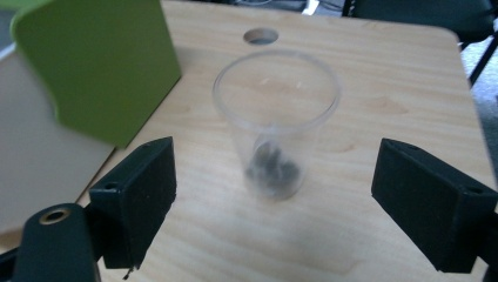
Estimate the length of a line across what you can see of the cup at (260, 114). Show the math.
Actual span ≈ 6.3 cm
Edges: (212, 93), (316, 139)
Apparent span = sqrt((316 - 212)^2 + (139 - 93)^2) = 114 px
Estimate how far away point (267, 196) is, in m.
0.20
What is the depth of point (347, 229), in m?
0.18
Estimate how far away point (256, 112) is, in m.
0.19
